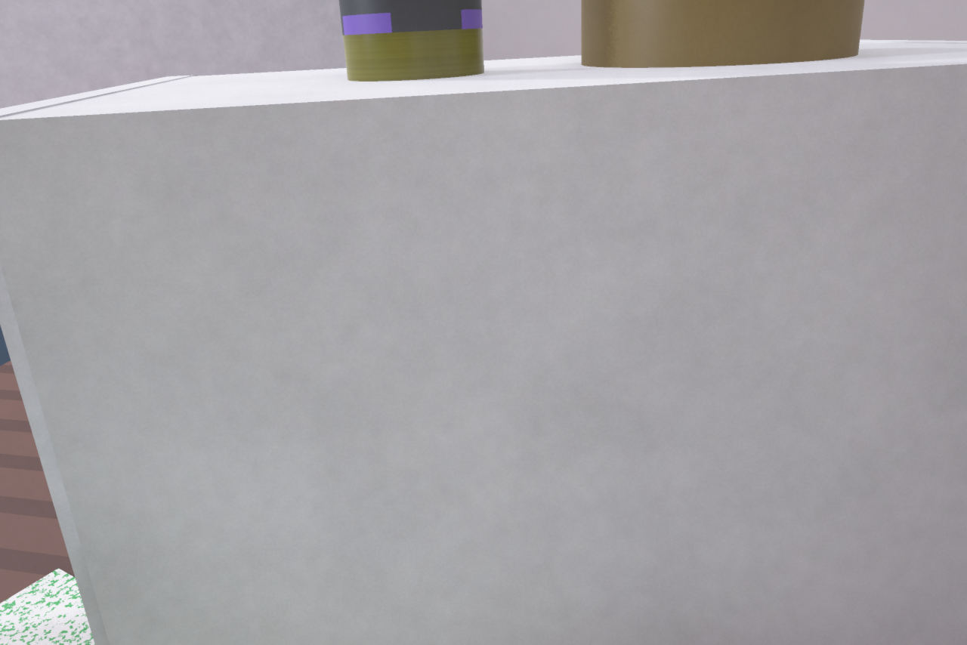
Depth estimate for the point at 888,95, please.
1: 104 millimeters 2: 53 millimeters 3: 203 millimeters
3
Depth estimate for the point at 558,427, please.
1: 226 millimeters 2: 474 millimeters
1
Depth estimate for the point at 32,448, please.
1: 458 millimeters 2: 871 millimeters
1
Depth estimate for the point at 341,577, please.
1: 236 millimeters 2: 484 millimeters 3: 115 millimeters
1
